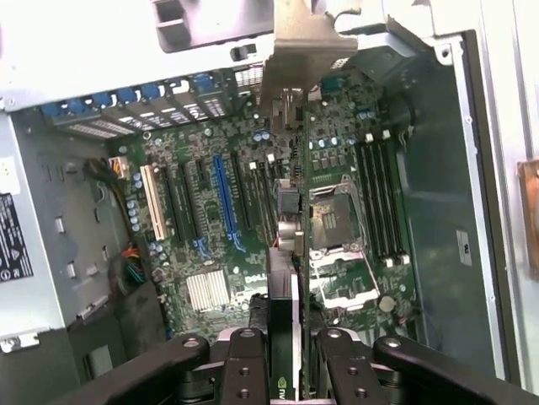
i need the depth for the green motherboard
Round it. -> 39 cm
